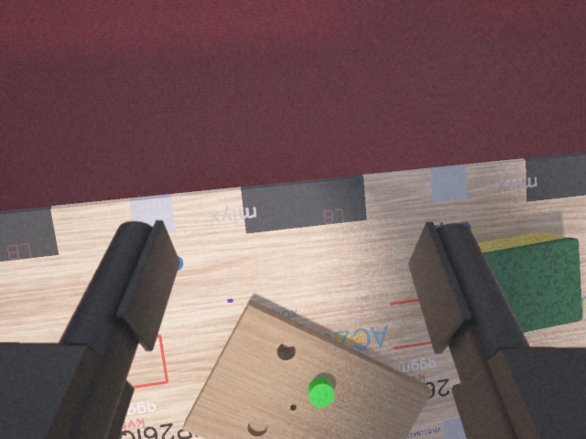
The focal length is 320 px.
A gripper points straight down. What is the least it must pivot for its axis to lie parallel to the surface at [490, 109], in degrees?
90
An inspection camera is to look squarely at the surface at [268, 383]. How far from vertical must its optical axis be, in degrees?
0
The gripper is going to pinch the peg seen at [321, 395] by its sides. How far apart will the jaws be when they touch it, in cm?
1.7
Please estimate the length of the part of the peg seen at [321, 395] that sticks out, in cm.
0.7
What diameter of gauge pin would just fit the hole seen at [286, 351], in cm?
1.3
